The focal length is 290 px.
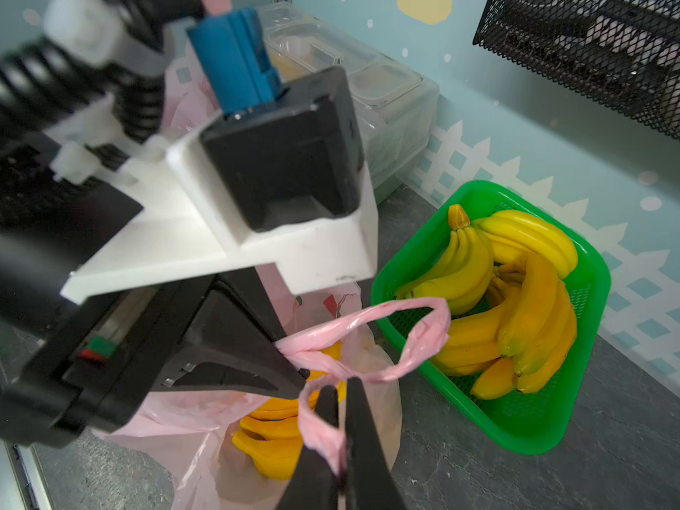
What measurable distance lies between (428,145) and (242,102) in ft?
2.064

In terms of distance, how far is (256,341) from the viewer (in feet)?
0.417

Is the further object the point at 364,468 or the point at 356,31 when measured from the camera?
the point at 356,31

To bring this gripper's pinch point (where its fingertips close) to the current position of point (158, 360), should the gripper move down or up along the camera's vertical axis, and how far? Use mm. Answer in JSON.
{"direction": "up", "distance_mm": 18}

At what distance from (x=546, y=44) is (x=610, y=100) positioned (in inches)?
3.08

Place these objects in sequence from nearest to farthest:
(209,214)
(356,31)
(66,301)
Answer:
(209,214) → (66,301) → (356,31)

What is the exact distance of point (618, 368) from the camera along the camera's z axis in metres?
0.497

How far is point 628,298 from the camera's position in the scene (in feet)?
1.664

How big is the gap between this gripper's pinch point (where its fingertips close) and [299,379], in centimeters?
6.3

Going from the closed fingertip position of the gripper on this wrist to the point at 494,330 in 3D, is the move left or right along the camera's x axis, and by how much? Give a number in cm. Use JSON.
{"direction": "right", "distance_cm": 20.3}

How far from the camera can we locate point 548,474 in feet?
1.309

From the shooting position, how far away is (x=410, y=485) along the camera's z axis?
1.211 feet

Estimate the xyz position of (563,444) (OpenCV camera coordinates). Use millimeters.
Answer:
(320, 253, 421)

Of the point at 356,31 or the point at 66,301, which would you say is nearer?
the point at 66,301

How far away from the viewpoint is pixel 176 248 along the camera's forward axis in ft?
0.248

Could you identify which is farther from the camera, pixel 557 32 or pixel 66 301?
pixel 557 32

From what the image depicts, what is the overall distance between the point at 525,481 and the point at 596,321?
0.756 ft

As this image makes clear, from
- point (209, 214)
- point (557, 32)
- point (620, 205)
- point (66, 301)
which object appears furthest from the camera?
point (620, 205)

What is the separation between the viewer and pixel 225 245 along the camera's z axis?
6.9 cm

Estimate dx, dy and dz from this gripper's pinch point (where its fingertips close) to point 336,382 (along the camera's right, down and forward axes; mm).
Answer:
(-1, 7, 37)

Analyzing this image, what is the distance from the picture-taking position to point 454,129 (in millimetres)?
561

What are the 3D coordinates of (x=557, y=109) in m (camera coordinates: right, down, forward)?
(0.336, -0.210, 0.439)

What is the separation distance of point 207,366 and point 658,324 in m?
0.705

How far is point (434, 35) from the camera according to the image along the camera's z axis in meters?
0.501

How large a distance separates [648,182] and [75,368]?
62.7 cm

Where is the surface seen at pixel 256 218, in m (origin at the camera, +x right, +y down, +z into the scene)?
(-0.020, -0.008, 0.069)

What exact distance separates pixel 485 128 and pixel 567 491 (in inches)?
20.83
